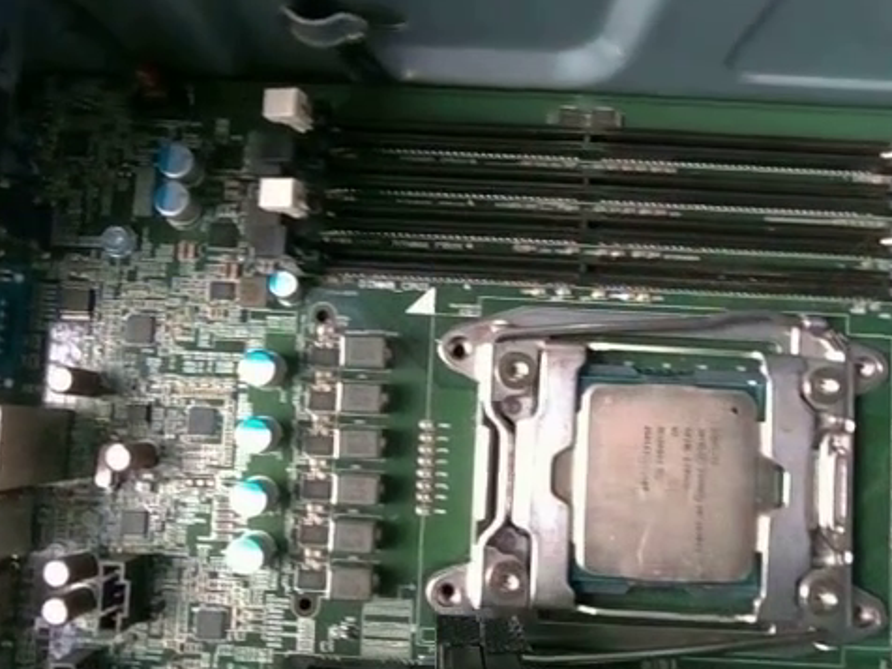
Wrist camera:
- What's the grasp width for the silver-grey square cpu (centimetres)?
- 4.5cm
- depth of the silver-grey square cpu
(in centimetres)
- 16.2cm
- Tell me the distance between the thin metal cpu cover at (510, 467) and the silver-grey square cpu at (669, 482). (in centimetres)
- 3.5cm
